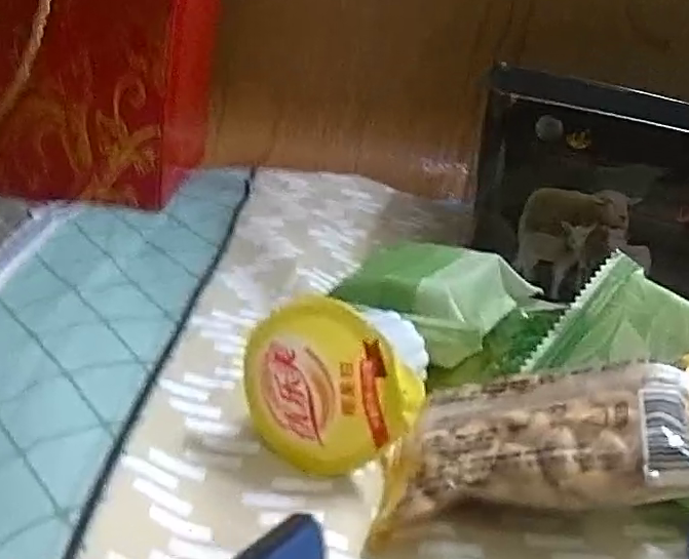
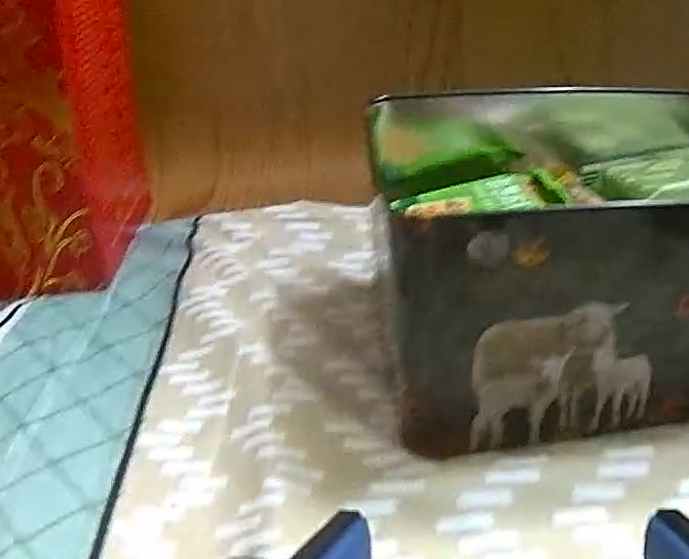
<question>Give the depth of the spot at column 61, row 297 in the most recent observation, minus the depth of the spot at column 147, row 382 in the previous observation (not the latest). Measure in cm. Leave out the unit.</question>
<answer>11.4</answer>
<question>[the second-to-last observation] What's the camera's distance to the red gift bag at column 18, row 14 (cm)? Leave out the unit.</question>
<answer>32.0</answer>
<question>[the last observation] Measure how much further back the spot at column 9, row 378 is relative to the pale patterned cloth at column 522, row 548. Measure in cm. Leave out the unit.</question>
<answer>8.2</answer>
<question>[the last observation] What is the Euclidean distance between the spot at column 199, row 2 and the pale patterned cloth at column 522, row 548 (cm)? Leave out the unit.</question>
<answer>31.3</answer>
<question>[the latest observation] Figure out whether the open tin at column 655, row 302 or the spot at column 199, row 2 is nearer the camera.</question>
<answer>open tin at column 655, row 302</answer>
